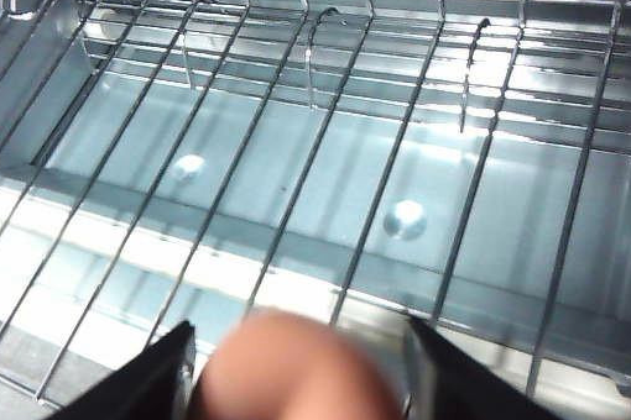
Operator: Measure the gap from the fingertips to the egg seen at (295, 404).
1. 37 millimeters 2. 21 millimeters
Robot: 1. 37 millimeters
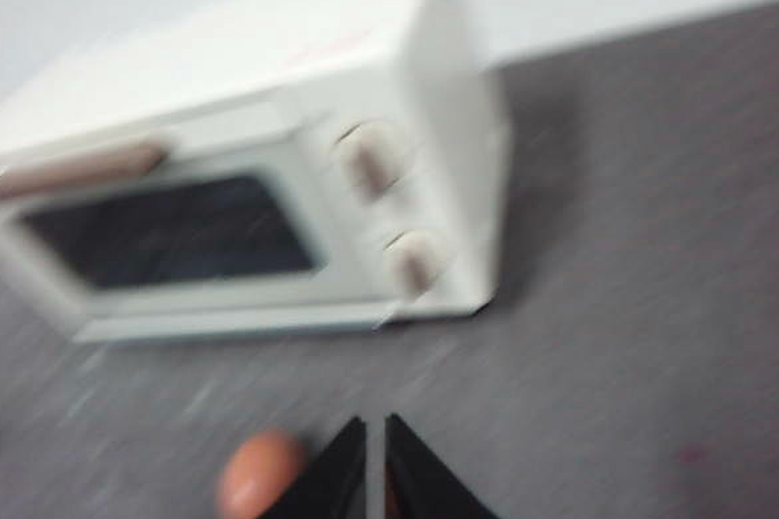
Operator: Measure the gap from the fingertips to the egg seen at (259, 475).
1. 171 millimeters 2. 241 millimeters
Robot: 2. 241 millimeters
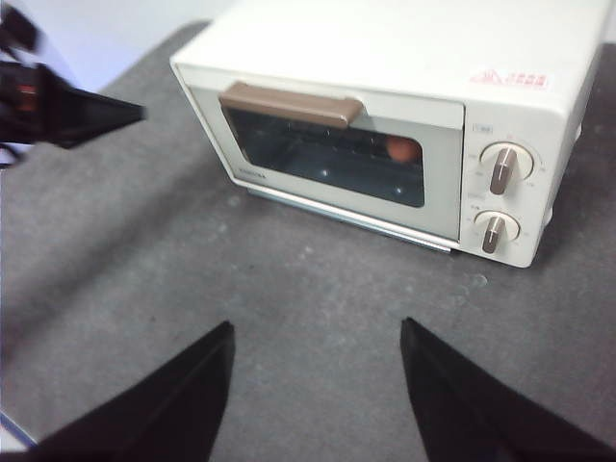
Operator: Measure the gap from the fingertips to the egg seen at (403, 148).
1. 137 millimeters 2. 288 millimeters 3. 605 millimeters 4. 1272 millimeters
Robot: 2. 288 millimeters
